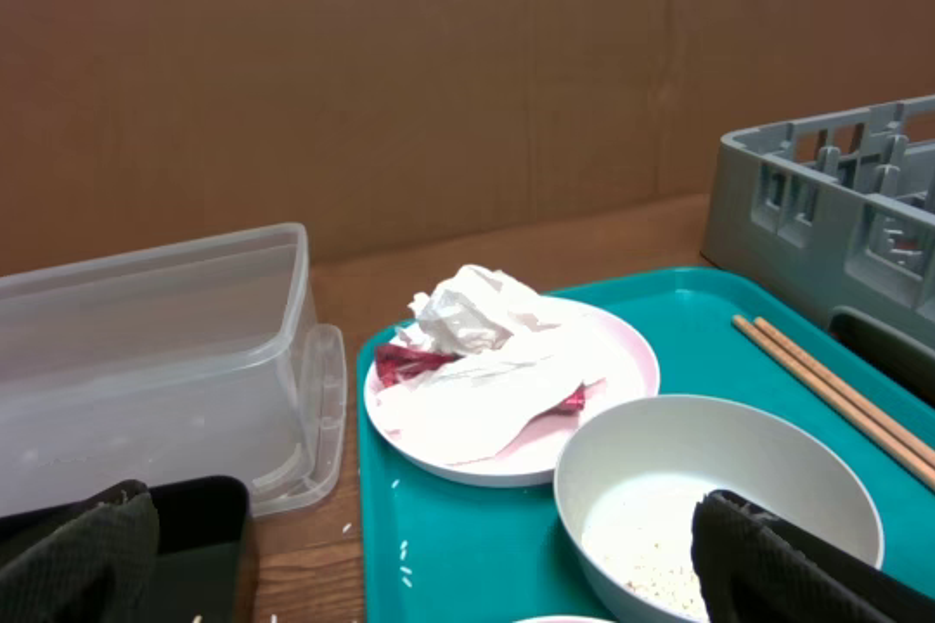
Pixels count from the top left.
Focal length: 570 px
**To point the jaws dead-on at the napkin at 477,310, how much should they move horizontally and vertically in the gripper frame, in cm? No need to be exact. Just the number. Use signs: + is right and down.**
(3, 7)

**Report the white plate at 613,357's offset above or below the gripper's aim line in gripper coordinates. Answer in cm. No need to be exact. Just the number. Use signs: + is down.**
12

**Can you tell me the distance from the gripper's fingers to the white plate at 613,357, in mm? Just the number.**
304

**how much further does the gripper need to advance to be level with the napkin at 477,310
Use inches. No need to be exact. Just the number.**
9

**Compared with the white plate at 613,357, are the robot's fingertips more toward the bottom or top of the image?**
bottom

